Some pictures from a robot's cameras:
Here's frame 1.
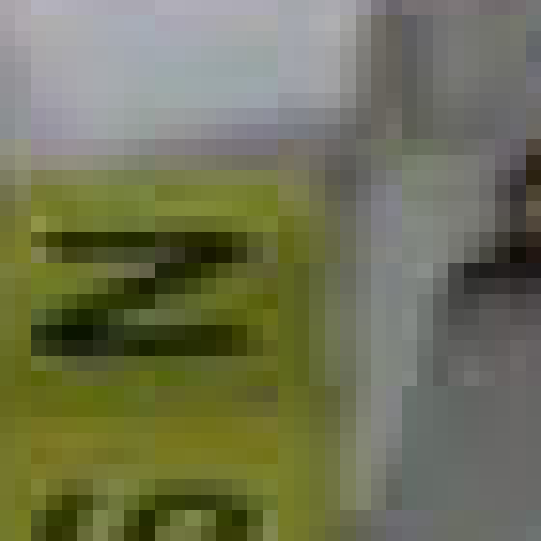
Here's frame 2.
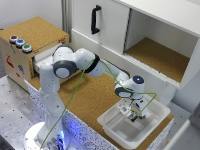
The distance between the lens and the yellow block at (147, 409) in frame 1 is 16.3 centimetres.
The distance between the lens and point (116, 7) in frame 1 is 22.5 centimetres.
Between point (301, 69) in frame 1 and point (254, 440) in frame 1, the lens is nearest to point (254, 440) in frame 1.
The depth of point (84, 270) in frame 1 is 17.2 centimetres.
